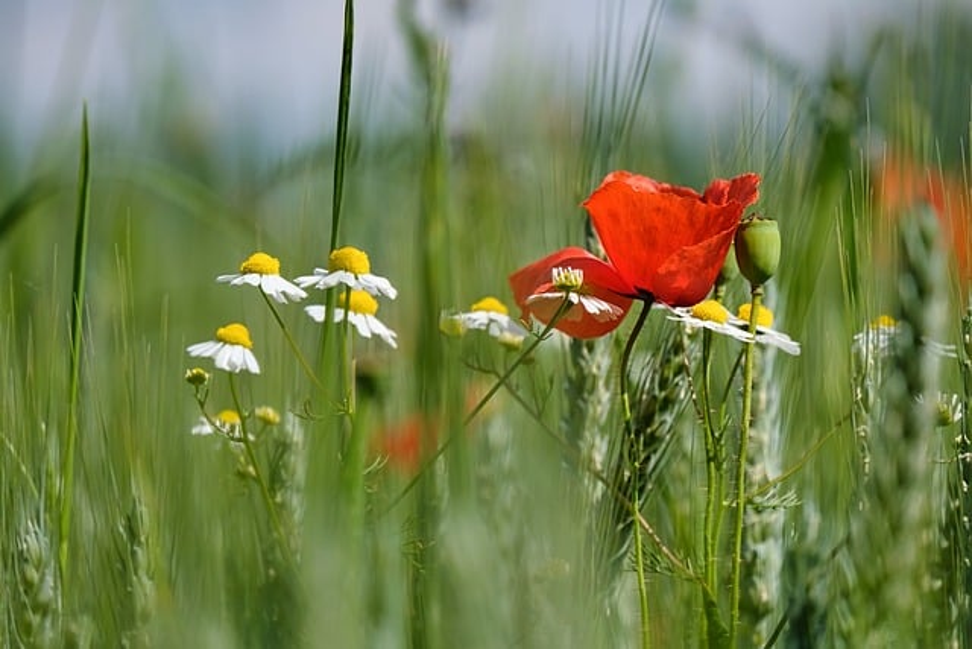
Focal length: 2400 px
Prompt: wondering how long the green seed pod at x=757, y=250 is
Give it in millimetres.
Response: 16 mm

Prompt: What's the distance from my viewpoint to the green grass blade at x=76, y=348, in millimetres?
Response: 610 mm

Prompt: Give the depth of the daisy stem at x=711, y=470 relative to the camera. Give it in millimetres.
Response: 601 mm

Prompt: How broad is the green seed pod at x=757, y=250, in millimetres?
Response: 10 mm

